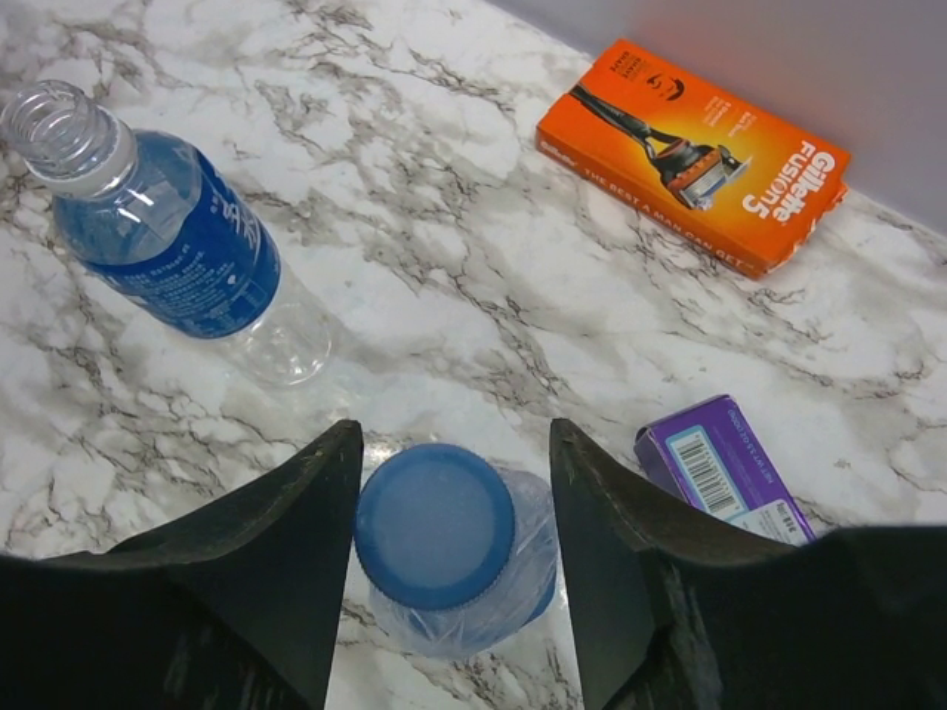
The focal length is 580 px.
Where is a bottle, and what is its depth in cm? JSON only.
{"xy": [145, 213], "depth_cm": 19.9}
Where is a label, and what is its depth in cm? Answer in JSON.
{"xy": [212, 281], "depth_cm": 23.0}
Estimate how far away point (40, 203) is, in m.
0.421
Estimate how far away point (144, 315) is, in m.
0.383
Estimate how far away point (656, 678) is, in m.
0.064
